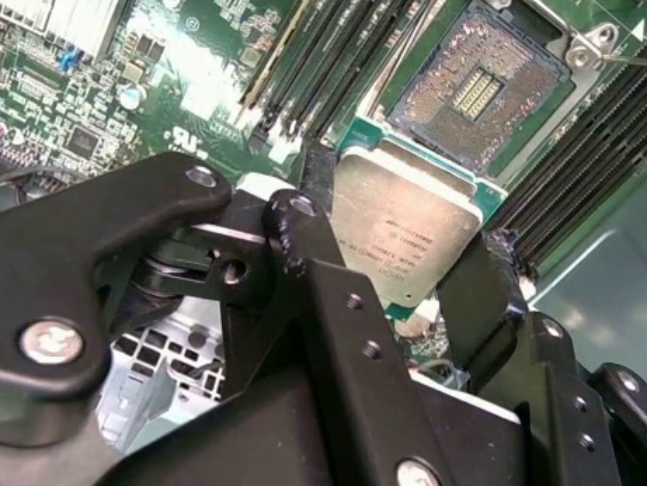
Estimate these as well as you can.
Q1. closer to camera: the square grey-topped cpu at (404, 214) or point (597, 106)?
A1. The square grey-topped cpu at (404, 214) is nearer.

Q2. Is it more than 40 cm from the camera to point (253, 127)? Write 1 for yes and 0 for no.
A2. 0

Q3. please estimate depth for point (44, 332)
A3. Roughly 6.5 cm.

